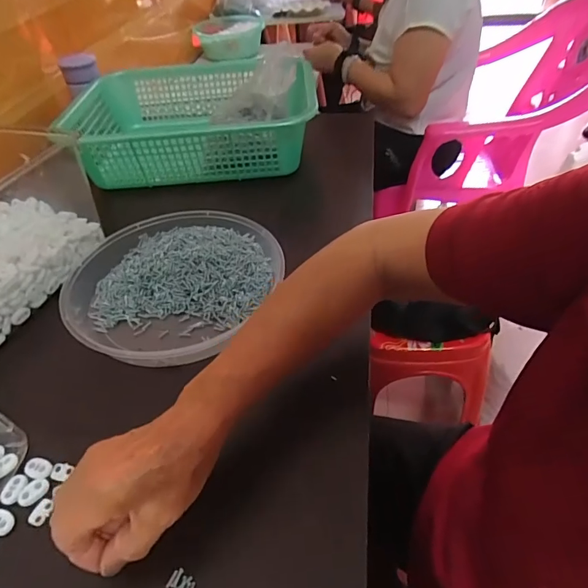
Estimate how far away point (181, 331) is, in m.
0.463
